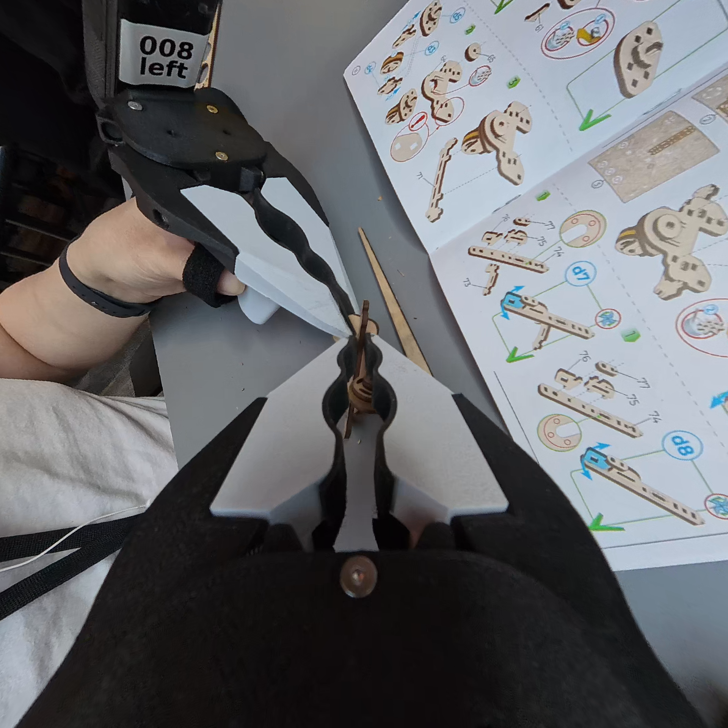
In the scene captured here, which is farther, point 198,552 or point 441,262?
point 441,262

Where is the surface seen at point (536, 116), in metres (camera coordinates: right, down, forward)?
(0.075, -0.107, 0.132)

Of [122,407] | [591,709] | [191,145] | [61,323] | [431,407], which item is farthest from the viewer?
[122,407]

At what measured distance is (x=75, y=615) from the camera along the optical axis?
215 millimetres

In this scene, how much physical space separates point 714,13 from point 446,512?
0.19 m

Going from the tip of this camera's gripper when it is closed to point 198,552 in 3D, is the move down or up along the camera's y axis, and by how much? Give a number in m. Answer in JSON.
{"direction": "down", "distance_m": 0.048}

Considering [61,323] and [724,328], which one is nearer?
[724,328]

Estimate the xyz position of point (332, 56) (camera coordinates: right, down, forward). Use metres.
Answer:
(-0.022, -0.215, 0.214)

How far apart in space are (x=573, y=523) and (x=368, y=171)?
0.20m

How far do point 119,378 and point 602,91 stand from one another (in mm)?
2167

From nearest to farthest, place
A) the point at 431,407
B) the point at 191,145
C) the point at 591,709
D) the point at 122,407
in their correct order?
the point at 591,709 < the point at 431,407 < the point at 191,145 < the point at 122,407

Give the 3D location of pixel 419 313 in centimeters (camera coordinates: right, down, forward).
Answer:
(3.0, -2.7, 16.3)

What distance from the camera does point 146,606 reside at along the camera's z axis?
0.164 ft

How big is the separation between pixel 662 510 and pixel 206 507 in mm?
146

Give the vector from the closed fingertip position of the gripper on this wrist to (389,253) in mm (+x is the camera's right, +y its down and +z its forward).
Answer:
(16, -50, 23)

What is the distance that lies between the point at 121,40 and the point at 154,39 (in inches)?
0.52

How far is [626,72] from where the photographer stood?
11.8cm

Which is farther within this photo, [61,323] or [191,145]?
[61,323]

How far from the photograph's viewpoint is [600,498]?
11.6 cm

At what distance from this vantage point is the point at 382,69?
186 mm

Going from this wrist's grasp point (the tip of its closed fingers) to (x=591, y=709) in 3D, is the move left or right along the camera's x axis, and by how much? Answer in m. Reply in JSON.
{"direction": "right", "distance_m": 0.030}

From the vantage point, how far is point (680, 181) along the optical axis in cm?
10.8

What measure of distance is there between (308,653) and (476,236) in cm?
15.9

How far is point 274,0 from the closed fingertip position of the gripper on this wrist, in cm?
31.4

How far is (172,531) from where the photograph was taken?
60 millimetres

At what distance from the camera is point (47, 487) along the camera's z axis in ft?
0.79

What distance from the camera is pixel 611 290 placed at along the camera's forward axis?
0.384 ft
